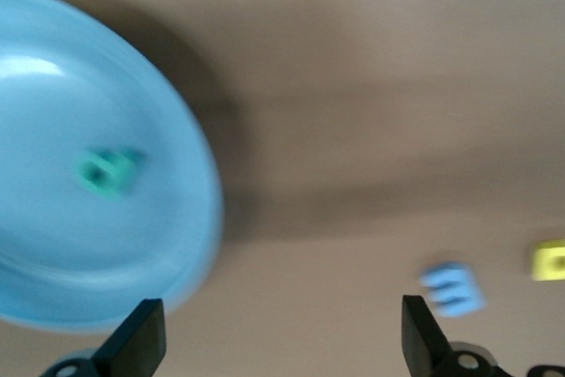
The gripper is lined up with the blue plate at (x=38, y=241) once it moves 6 inches to the left and 0 inches up.
Along the gripper's pointing direction, the blue plate at (x=38, y=241) lies ahead of the fingertips by 3 inches.
